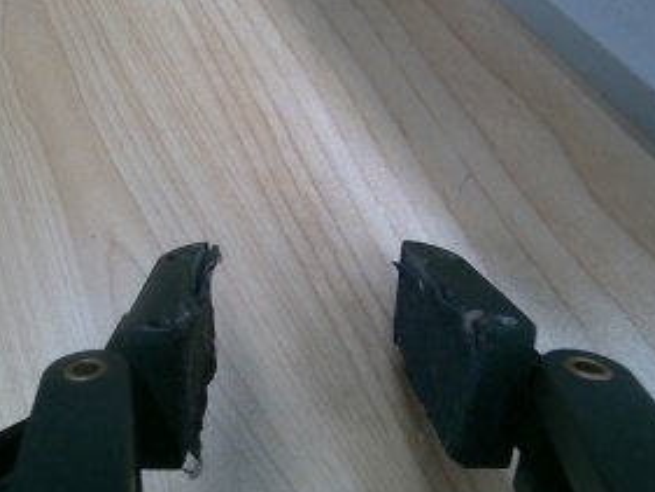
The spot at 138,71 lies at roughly 160 mm from the camera.
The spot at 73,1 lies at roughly 177 mm from the camera.
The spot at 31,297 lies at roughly 142 mm from the camera.
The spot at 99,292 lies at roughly 138 mm from the camera.
